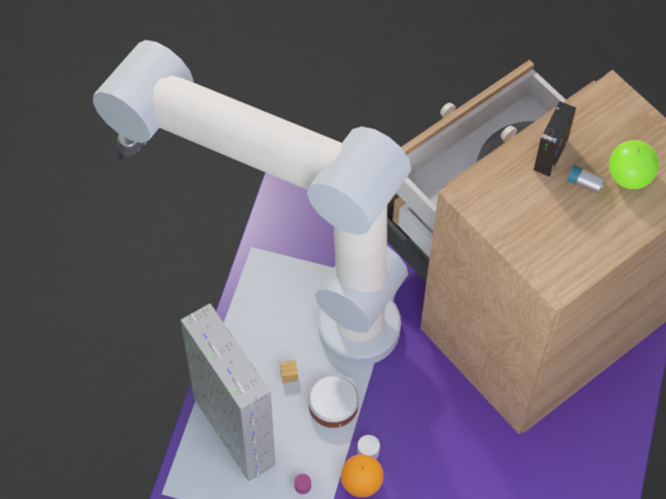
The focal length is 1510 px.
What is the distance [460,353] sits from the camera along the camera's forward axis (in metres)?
2.542

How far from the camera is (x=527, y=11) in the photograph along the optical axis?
383.7 centimetres

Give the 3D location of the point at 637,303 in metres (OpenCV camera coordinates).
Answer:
(0.487, 0.086, 2.412)

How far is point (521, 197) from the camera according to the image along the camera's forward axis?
2.237 m

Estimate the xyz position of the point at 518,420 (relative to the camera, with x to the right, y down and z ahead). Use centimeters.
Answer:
(30.7, 28.4, 250.1)

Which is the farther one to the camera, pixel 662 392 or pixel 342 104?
pixel 342 104

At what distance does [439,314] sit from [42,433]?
3.679 ft

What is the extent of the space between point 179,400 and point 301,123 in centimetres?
77.9

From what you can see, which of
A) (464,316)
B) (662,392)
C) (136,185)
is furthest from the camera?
(136,185)

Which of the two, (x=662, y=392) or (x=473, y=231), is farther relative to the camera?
(x=662, y=392)

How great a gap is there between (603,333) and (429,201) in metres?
0.351

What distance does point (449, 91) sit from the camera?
3.711 metres

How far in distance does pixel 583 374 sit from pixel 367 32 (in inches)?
60.08

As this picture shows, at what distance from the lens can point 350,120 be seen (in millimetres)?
3665

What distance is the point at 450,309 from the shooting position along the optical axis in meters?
2.466

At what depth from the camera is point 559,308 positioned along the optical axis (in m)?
2.146

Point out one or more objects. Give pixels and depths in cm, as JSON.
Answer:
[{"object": "box", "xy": [554, 138], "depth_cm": 218.5}, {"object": "cylinder", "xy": [302, 483], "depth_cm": 246.1}]

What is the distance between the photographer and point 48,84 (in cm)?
371.0
